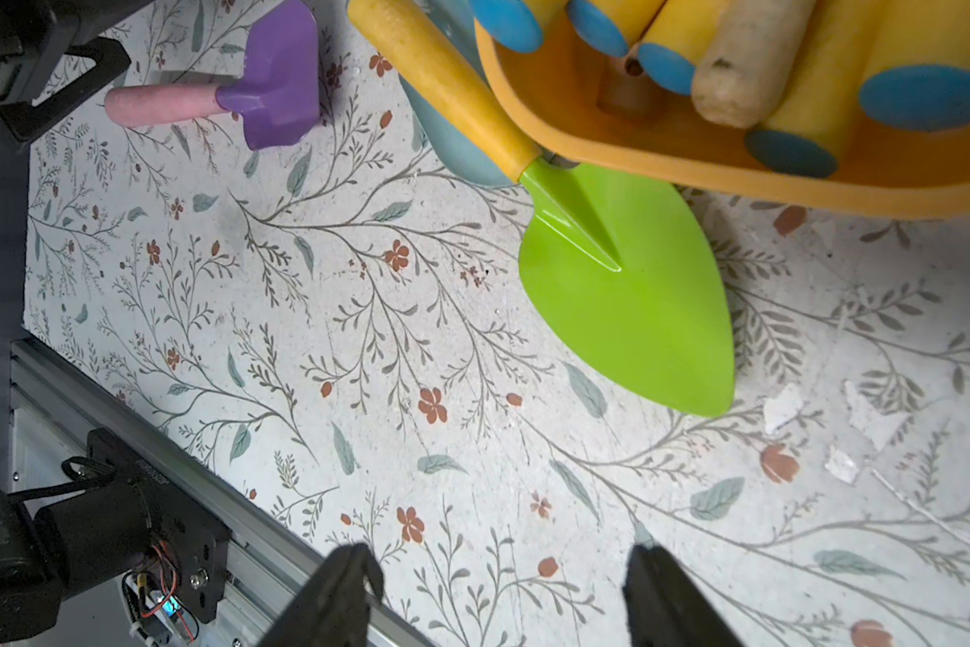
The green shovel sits 135 millimeters from the gripper's fingertips.
